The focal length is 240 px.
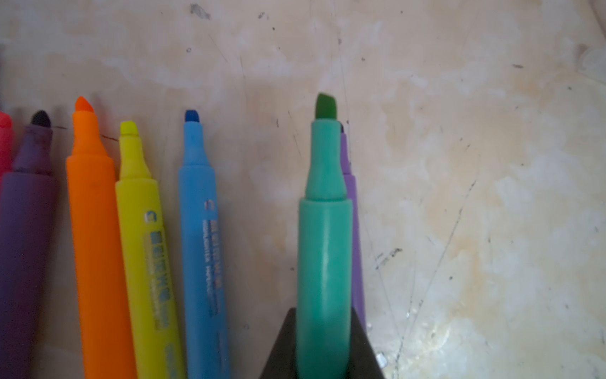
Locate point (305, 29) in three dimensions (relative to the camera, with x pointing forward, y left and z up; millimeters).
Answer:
(127, -2, 80)

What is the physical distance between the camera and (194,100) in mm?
121

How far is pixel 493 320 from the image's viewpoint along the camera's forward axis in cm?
11.4

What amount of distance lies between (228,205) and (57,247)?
7.3cm

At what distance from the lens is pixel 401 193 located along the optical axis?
0.119 metres

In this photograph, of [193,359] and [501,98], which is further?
[501,98]

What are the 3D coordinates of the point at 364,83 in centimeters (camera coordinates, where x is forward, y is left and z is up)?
(12.5, -3.4, 5.3)

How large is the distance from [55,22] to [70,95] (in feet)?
0.116

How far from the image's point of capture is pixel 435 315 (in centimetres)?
11.3

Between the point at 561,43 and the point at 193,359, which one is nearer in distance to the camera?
the point at 193,359

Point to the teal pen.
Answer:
[323,234]

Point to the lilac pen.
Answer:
(356, 234)

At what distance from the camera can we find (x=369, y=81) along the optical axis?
125 mm

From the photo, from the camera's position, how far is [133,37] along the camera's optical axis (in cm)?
12.3

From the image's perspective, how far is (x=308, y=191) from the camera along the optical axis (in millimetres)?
61

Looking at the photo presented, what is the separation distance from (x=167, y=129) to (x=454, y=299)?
160 millimetres

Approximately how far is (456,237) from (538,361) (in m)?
0.070

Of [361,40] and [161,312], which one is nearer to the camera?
[161,312]

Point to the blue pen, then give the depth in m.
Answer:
(200, 234), 0.103 m

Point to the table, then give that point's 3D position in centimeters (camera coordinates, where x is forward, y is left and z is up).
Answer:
[492, 196], at (12.1, -10.1, -0.4)

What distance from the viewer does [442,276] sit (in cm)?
11.5
